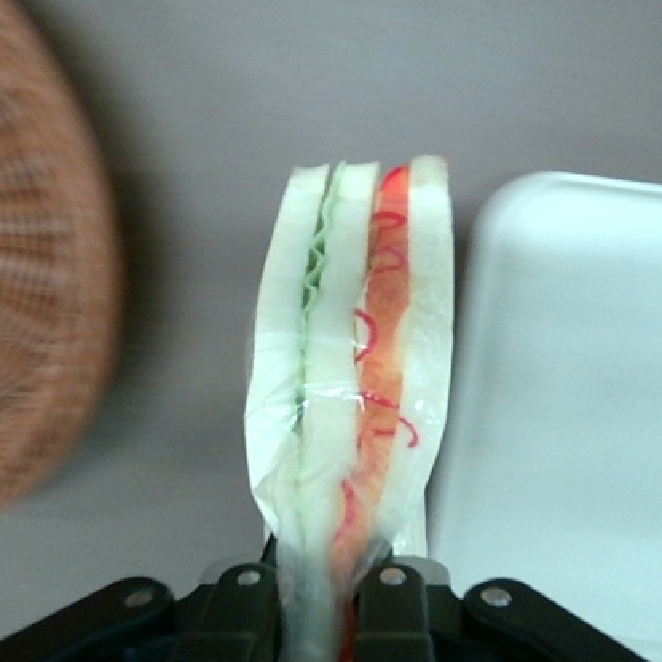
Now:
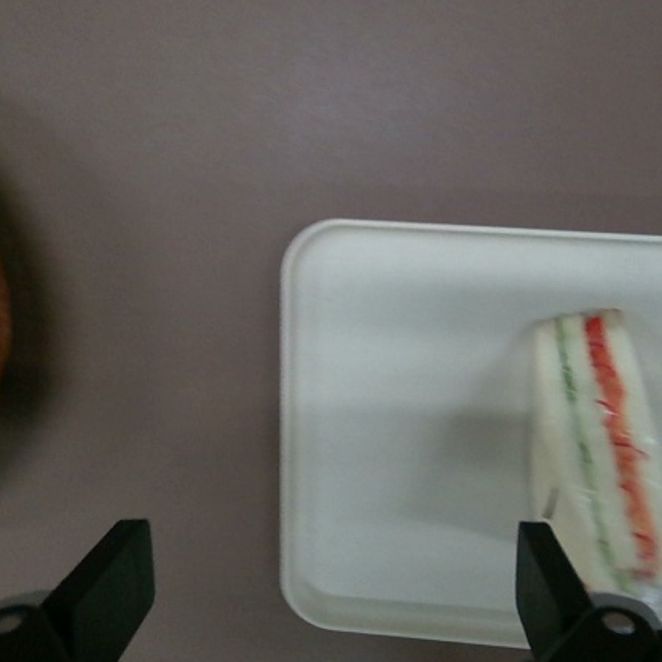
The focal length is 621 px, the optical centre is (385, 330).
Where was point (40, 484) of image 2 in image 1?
[132, 470]
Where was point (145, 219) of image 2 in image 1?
[305, 153]
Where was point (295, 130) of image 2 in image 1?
[519, 51]
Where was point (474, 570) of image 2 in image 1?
[648, 598]
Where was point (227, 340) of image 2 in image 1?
hidden
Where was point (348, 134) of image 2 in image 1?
[587, 64]
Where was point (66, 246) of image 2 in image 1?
[195, 181]
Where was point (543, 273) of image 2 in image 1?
out of view
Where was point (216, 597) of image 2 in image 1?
hidden
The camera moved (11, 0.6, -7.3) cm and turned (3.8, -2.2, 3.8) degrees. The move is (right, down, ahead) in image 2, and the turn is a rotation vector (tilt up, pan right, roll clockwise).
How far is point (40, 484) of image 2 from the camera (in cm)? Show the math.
In image 1: (132, 470)
Lens distortion: small
With the camera's turn undone = (132, 470) rotated by (-3.8, 2.2, -3.8) degrees = (166, 527)
Parallax in x = 166 − 40 = 126 px
Pixels from centre = 166 − 385 = -219 px
Depth = (focal length × move right − pixels from centre × move ahead) ÷ parallax = (621 × 11 − (-219) × (-7.3)) ÷ 126 = (6831 − 1598.7) ÷ 126 = 5232.3 ÷ 126 = 41.5 cm
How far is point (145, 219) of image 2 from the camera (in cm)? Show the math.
In image 1: (305, 153)
Lens distortion: small
With the camera's turn undone = (305, 153) rotated by (-3.8, 2.2, -3.8) degrees = (320, 202)
Parallax in x = 320 − 145 = 175 px
Pixels from centre = 320 − 385 = -65 px
Depth = (focal length × move right − pixels from centre × move ahead) ÷ parallax = (621 × 11 − (-65) × (-7.3)) ÷ 175 = (6831 − 474.5) ÷ 175 = 6356.5 ÷ 175 = 36.3 cm
